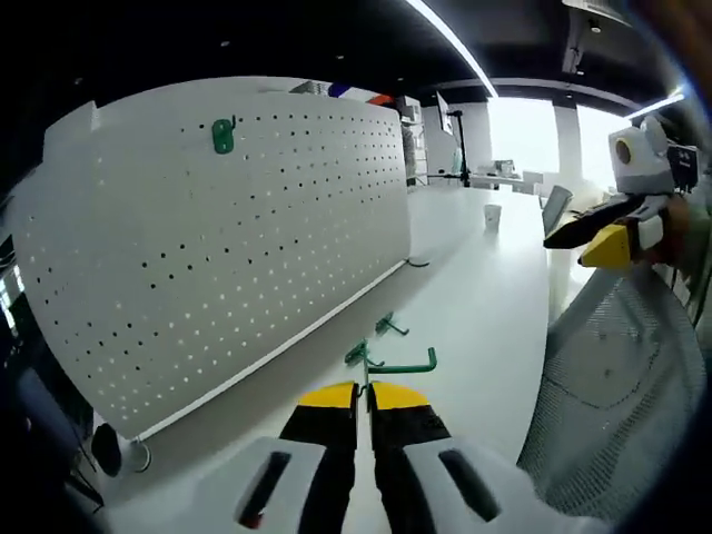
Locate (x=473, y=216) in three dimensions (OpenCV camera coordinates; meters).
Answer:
(0.490, -0.240, 0.918)

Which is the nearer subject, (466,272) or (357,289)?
(357,289)

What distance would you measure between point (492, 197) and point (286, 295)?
149.9cm

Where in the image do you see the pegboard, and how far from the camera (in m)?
(223, 245), 0.243 m

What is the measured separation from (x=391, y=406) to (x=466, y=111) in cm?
605.5

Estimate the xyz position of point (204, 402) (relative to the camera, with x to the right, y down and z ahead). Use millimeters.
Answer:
(-220, 184, 241)

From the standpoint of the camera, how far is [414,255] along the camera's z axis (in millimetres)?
612

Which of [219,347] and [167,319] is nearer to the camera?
[167,319]

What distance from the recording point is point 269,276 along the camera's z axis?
0.999 feet

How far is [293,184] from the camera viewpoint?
29.9cm

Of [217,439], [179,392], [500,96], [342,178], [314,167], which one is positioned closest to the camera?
[217,439]

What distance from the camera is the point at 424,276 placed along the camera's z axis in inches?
19.92

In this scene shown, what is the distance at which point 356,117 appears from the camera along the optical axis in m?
0.354

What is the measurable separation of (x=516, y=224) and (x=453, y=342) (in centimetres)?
73.2

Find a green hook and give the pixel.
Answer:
(398, 368)

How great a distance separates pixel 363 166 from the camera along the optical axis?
15.61 inches

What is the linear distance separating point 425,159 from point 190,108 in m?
4.995

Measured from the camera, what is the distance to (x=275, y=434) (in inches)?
8.25

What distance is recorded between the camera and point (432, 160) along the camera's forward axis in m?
4.860
